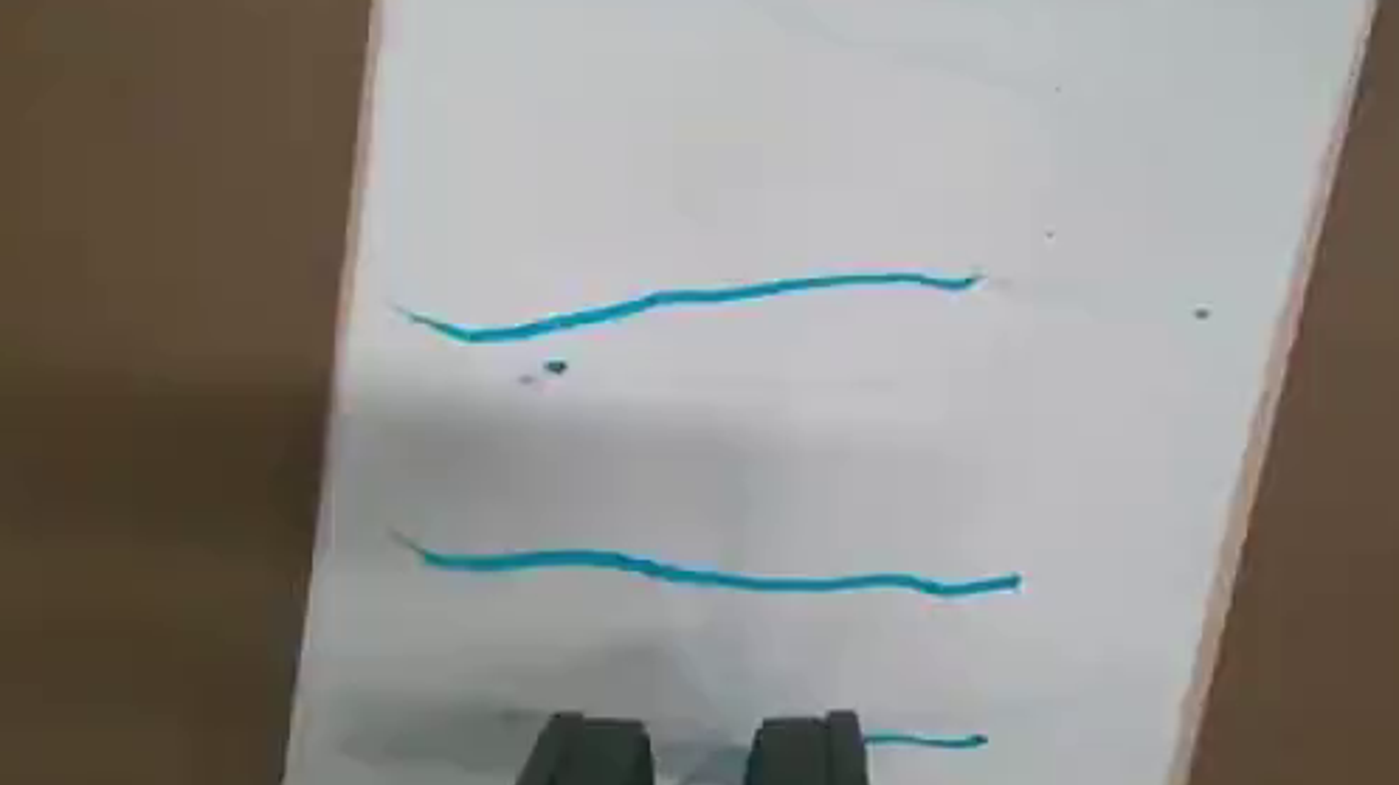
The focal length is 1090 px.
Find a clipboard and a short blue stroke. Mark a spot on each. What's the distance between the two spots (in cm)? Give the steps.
Clipboard: pixel (710, 77), depth ~ 22.9 cm
Short blue stroke: pixel (927, 738), depth ~ 27.0 cm
Offset across the image ~ 16.0 cm
Depth offset = 27.0 - 22.9 = 4.1 cm
Distance = sqrt(offset across the image**2 + depth offset**2) = sqrt(16.0**2 + 4.1**2) = 16.5 cm
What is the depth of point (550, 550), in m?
0.242
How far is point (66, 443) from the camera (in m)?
0.220
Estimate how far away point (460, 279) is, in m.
0.228
